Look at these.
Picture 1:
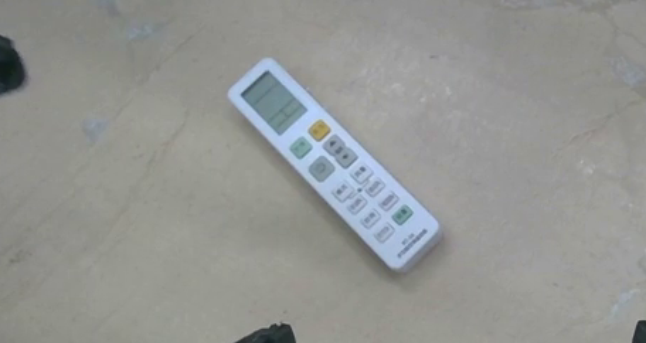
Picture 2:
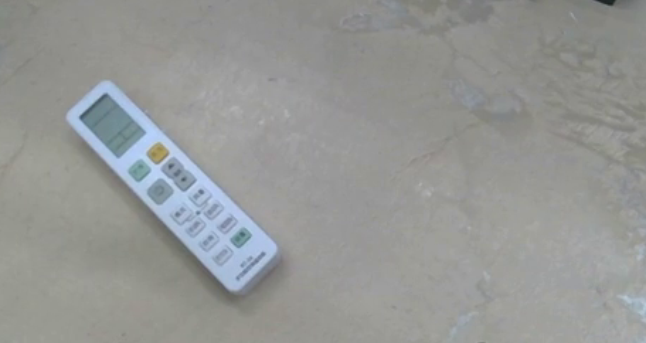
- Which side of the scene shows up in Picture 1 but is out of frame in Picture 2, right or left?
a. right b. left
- b. left
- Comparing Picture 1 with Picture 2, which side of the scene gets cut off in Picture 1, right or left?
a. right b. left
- a. right
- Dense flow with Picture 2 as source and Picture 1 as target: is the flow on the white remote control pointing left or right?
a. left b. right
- b. right
